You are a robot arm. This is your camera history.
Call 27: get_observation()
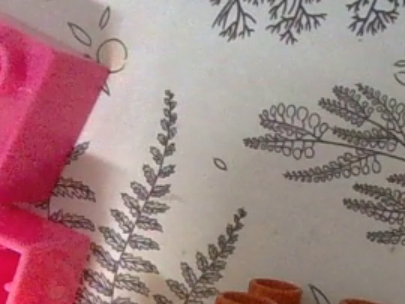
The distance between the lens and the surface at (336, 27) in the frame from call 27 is 11 centimeters.
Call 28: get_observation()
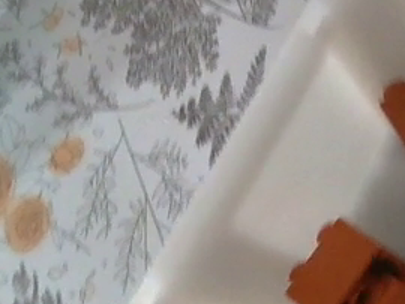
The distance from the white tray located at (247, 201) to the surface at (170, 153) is 11 centimeters.
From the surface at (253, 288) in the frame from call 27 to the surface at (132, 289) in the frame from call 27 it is 3 centimeters.
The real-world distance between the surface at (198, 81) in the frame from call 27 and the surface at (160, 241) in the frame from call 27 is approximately 3 centimeters.
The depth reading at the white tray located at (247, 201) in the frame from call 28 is 17 centimeters.
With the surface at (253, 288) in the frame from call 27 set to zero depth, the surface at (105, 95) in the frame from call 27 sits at 3 centimeters.
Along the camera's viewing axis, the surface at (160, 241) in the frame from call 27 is 12 centimeters out.
